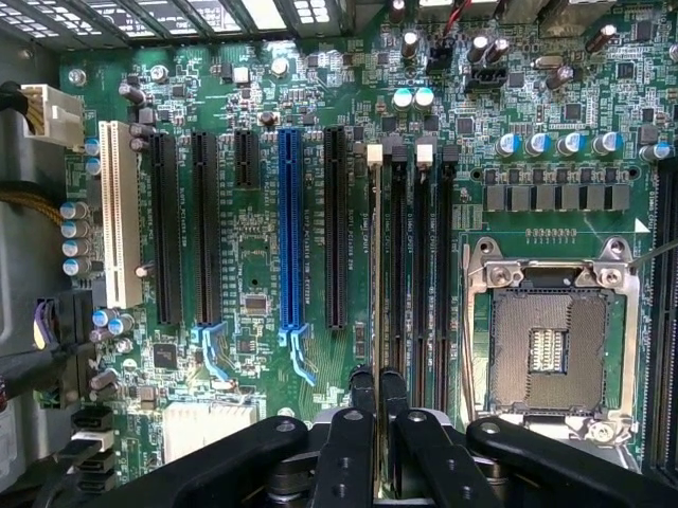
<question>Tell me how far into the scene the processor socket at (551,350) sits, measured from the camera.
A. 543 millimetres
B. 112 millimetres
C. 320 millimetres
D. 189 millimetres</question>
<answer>D</answer>
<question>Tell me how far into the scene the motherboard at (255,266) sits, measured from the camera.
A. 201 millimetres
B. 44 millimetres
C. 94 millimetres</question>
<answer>A</answer>
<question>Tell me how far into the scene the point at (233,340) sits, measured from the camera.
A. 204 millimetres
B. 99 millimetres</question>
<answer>A</answer>
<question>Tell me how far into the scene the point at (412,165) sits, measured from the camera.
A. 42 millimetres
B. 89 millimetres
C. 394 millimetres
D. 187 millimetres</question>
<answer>D</answer>
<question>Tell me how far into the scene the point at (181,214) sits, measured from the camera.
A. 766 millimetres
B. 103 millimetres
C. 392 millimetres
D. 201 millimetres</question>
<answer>D</answer>
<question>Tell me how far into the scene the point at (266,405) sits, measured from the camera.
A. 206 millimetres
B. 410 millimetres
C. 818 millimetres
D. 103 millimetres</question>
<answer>A</answer>
